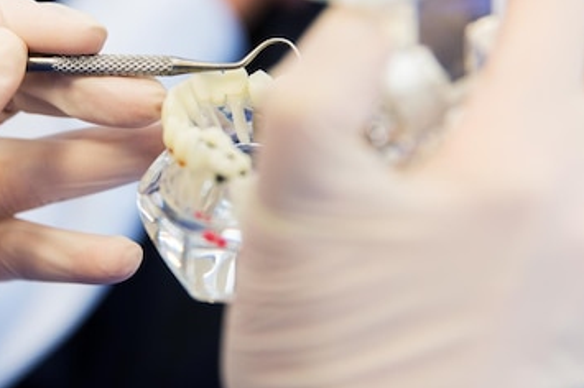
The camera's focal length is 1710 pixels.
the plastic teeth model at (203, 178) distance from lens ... 43.2 centimeters.
